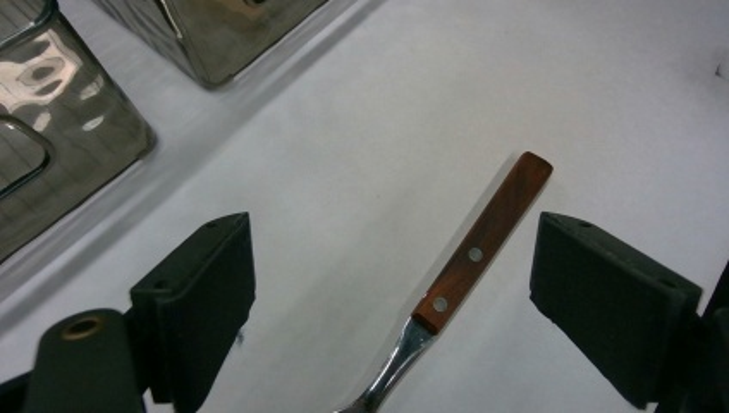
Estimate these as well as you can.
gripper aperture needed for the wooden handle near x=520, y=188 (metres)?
0.015 metres.
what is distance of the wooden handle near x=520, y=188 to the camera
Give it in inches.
6.9 inches.
